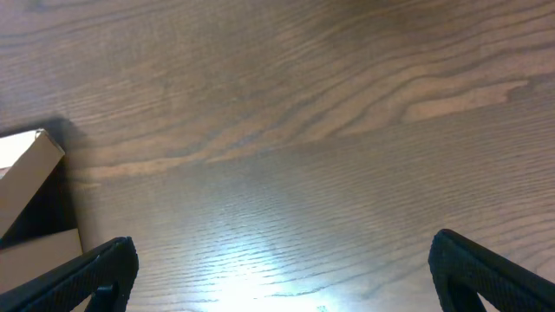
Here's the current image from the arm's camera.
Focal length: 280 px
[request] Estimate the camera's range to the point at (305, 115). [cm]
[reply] 31.3 cm
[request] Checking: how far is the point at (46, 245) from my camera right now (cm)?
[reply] 31.3 cm
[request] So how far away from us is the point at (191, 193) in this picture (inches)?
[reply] 13.2 in
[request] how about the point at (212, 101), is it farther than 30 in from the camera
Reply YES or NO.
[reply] NO
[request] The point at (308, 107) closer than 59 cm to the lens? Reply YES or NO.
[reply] YES
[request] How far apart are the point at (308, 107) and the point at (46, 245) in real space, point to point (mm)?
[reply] 331 mm
